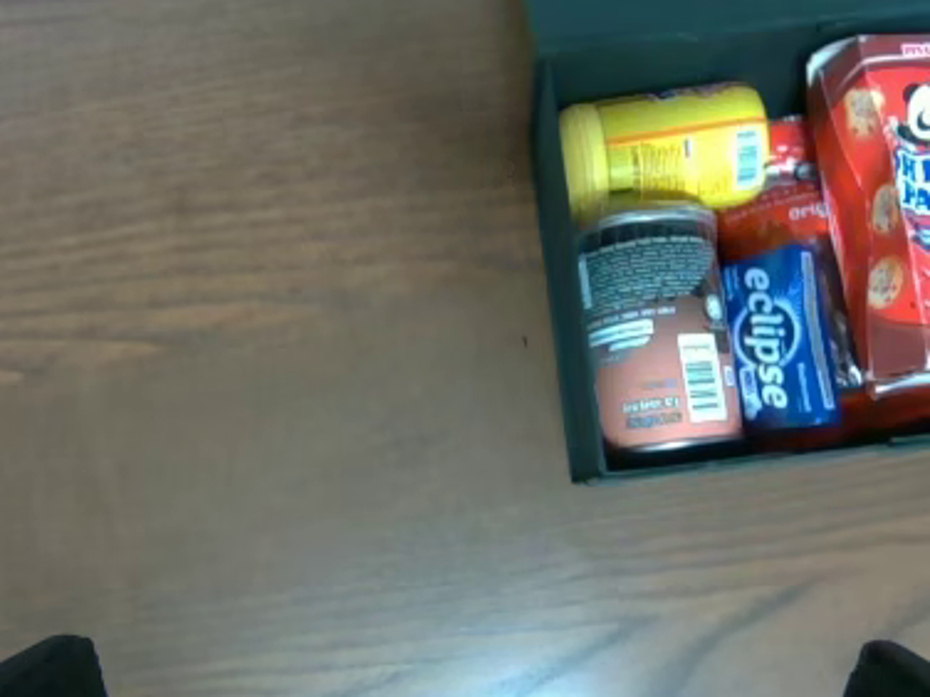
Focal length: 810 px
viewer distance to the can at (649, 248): 0.337 meters
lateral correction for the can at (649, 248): right
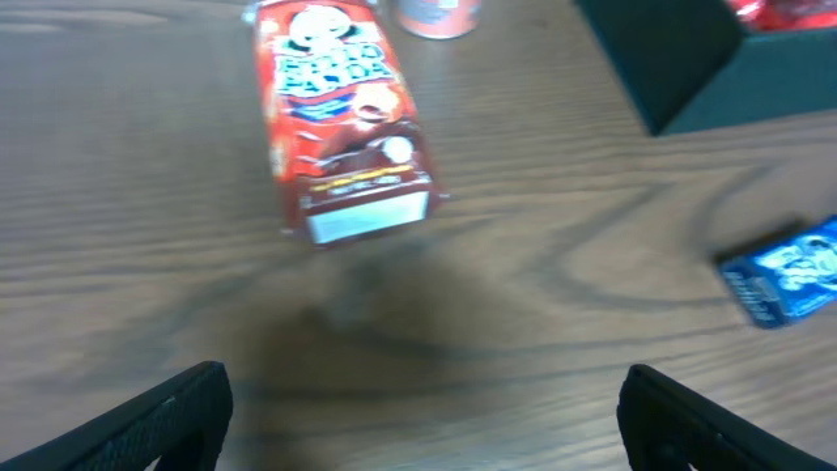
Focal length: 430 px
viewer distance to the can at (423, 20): 0.277 meters
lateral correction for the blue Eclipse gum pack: right
